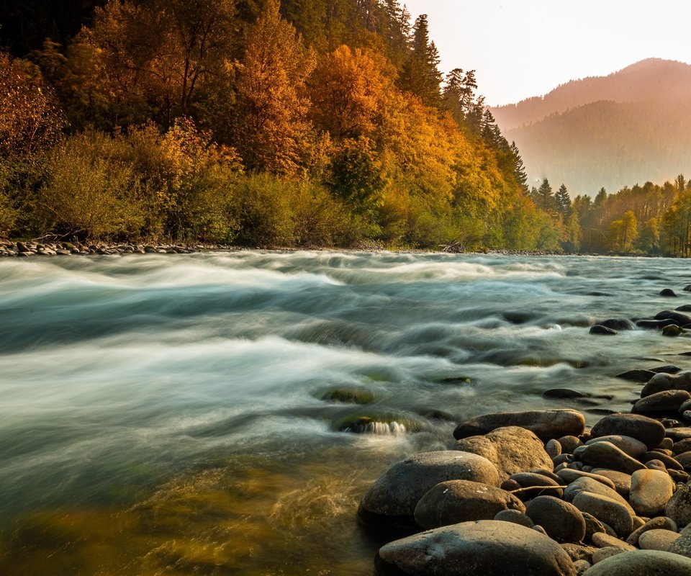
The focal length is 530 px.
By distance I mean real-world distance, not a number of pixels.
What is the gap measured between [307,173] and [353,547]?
1235 inches

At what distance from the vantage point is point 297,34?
177 feet

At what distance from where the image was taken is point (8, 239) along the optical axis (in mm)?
18109

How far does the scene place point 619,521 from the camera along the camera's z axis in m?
2.94

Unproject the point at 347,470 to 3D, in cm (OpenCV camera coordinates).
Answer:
(1, 138, 398)

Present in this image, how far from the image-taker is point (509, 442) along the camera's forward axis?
396 cm

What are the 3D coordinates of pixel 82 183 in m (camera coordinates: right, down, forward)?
(-9.07, -3.61, 18.17)

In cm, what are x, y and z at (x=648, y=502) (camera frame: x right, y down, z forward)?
(181, 128, 316)

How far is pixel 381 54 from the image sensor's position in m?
52.3

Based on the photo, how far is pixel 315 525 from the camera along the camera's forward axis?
3225 mm

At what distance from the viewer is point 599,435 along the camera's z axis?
4.28 metres

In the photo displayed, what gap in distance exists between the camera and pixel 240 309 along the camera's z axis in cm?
1138

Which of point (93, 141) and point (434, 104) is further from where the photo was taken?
point (434, 104)

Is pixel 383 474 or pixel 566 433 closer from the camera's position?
pixel 383 474

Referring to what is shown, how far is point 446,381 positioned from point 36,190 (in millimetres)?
17757

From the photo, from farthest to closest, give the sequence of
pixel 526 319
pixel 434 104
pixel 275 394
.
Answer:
pixel 434 104, pixel 526 319, pixel 275 394

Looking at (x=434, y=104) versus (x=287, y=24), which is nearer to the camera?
(x=287, y=24)

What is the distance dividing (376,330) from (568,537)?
21.4ft

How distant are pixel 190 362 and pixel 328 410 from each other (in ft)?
9.34

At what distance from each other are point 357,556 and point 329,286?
466 inches

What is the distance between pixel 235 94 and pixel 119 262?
19532 millimetres

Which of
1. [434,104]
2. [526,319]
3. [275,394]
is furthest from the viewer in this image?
[434,104]

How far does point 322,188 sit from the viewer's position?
3188 centimetres
